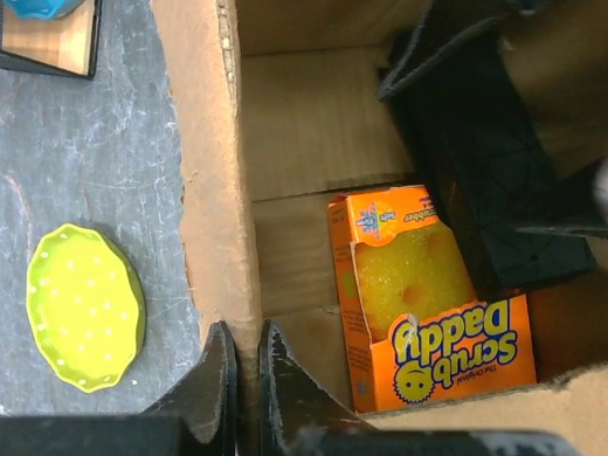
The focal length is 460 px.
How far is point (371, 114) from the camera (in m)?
0.288
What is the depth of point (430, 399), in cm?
27.0
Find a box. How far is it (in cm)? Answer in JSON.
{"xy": [468, 347], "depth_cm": 27.3}
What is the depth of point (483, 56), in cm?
25.5
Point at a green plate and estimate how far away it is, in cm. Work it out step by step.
Location: (83, 299)
Opposite edges: (62, 226), (108, 386)
Span in the image = √((108 − 62)² + (386 − 226)²) = 166 px
Physical span ≈ 19.3 cm
Depth = focal length × physical span / span in the image = 460 × 19.3 / 166 = 53.5 cm
